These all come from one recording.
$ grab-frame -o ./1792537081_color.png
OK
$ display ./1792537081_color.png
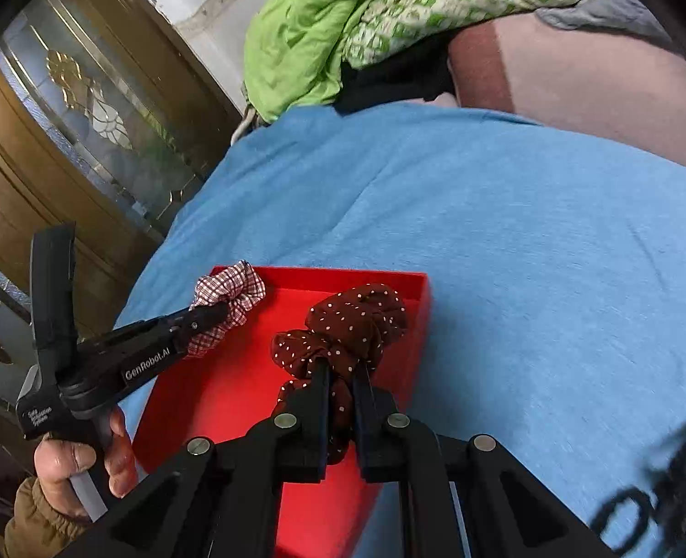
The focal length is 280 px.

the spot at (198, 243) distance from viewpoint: 42.3cm
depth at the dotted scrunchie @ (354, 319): 13.3cm
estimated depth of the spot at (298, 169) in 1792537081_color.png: 41.8cm
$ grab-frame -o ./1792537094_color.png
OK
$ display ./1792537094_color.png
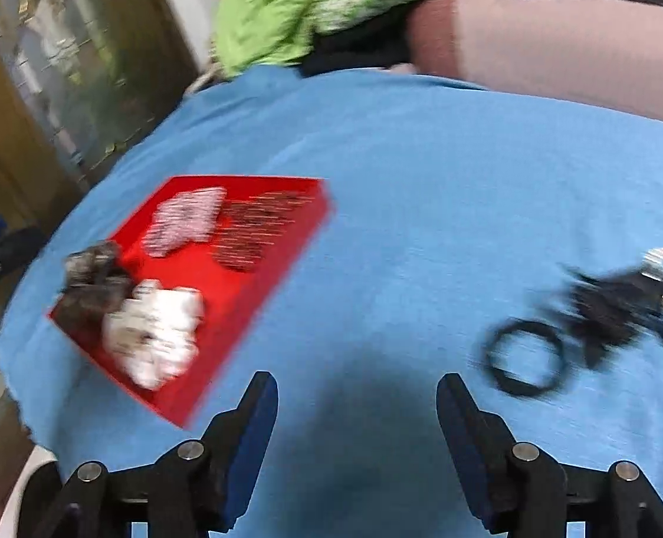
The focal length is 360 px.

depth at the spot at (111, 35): 80.7cm
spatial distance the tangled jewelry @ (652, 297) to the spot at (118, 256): 45.6cm
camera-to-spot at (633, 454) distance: 12.3cm
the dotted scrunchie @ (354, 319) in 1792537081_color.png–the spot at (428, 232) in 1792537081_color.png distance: 15.1cm
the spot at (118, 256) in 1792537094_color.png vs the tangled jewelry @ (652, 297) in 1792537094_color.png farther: The spot at (118, 256) in 1792537094_color.png
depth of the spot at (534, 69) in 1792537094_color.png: 42.9cm
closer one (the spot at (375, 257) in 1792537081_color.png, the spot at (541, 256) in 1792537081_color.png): The spot at (541, 256) in 1792537081_color.png
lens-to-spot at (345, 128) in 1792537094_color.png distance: 45.7cm
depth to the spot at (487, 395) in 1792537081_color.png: 15.2cm
